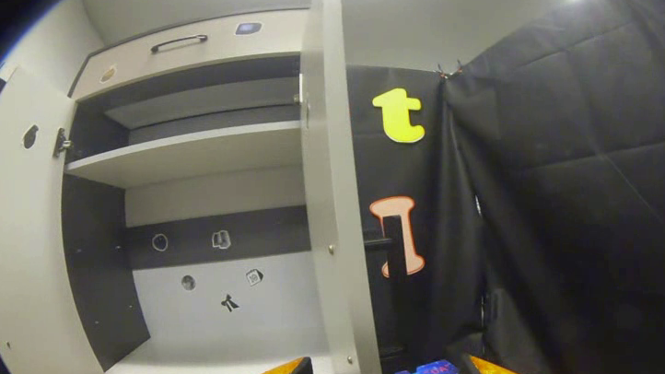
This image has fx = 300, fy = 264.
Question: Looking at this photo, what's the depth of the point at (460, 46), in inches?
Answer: Depth: 46.4 inches.

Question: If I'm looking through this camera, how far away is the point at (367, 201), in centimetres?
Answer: Maybe 97.3 centimetres.

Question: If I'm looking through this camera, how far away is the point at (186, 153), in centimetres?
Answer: Roughly 43.7 centimetres from the viewpoint.

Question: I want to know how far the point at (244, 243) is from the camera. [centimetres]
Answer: Roughly 63.8 centimetres from the viewpoint.

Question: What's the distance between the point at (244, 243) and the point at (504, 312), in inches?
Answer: Best guess: 34.5 inches.

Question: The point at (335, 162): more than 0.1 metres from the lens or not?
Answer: Yep

